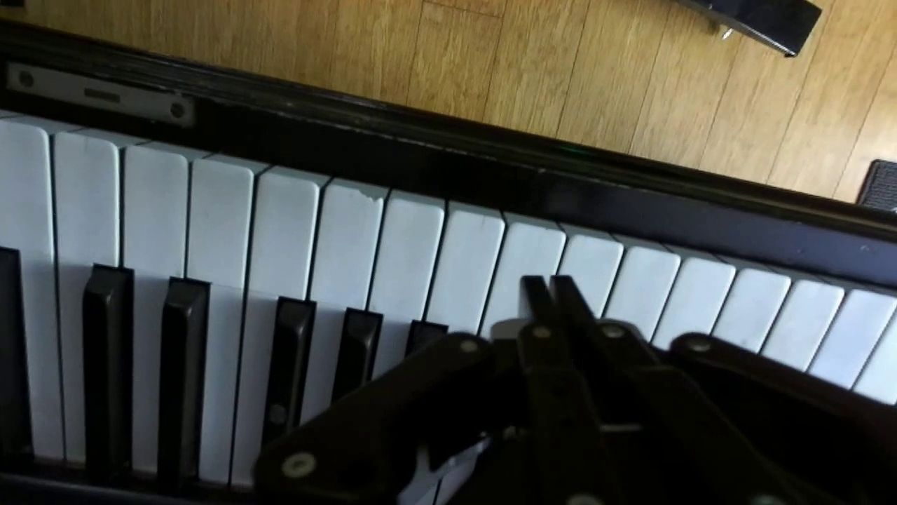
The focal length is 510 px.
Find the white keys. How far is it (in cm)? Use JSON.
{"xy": [351, 232], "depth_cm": 19.5}
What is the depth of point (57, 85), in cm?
19.4
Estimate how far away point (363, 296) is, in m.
0.204
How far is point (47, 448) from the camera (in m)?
0.223
